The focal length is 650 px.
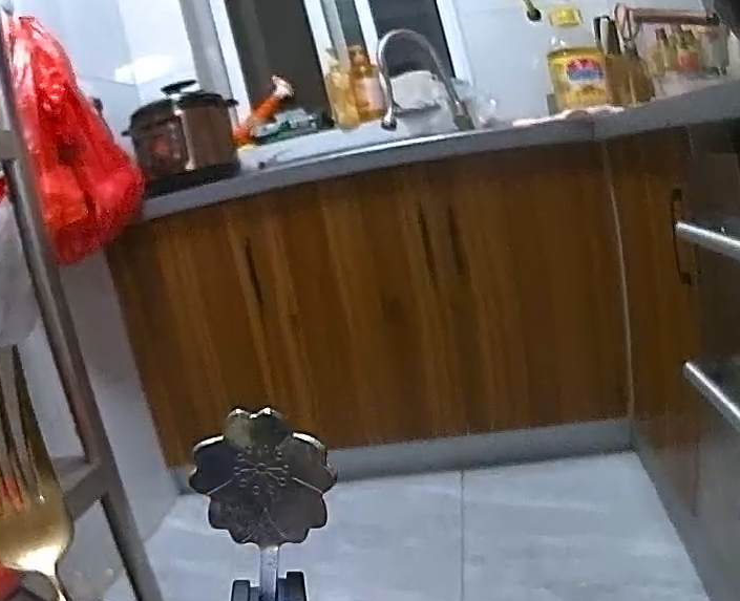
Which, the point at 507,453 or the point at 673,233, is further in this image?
the point at 507,453

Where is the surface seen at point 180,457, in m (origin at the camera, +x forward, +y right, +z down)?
(1.620, -0.501, 0.410)

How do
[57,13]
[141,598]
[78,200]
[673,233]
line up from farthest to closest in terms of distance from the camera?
1. [57,13]
2. [78,200]
3. [673,233]
4. [141,598]

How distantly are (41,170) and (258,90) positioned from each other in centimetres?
104.0

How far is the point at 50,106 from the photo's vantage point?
1.204 m

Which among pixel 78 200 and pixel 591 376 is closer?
pixel 78 200

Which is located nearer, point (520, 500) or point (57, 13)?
point (520, 500)

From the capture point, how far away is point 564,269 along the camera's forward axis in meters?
1.405

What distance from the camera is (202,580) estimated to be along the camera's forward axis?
1230 millimetres

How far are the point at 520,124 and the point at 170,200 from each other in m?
0.807

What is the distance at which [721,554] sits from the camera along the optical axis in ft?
2.799

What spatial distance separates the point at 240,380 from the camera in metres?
1.551

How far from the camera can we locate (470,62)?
1.867 metres

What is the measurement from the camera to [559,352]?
144.4 cm

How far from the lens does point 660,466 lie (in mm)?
1212

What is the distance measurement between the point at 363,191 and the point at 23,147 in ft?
2.747

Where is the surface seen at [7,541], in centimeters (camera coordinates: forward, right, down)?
(13.4, -8.9, 5.7)

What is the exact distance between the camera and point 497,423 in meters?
1.496

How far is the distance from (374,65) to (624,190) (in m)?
0.997

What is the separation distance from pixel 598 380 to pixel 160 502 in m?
1.141

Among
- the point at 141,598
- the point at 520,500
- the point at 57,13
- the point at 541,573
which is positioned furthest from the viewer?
the point at 57,13

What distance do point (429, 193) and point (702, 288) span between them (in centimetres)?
66.8

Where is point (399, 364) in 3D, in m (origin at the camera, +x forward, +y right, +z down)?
(1.494, 0.068, 0.146)
